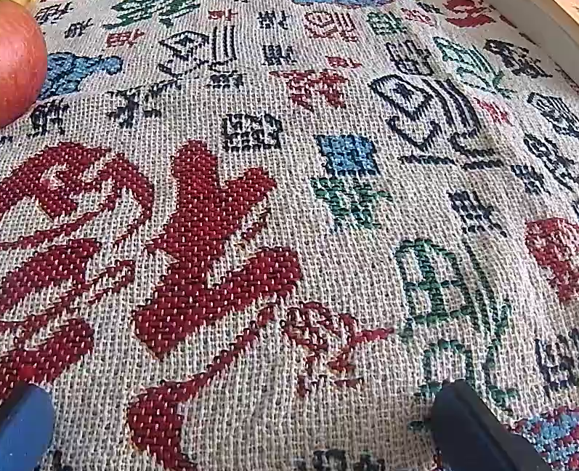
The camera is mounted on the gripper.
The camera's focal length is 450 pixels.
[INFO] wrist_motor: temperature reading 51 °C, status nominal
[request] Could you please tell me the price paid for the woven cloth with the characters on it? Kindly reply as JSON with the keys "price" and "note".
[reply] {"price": null, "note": "The price can't be told from the photo."}
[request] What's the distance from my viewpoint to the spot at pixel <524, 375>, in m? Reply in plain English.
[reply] Estimated at 0.115 m.
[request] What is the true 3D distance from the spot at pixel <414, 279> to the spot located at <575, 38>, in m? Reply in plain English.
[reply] Approximately 0.231 m.
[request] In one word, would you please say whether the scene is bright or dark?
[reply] Bright
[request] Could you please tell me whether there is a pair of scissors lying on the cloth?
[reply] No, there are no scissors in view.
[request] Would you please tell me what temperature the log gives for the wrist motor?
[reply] It reads 51 °C.
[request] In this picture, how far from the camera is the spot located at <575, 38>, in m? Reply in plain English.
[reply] Estimated at 0.231 m.
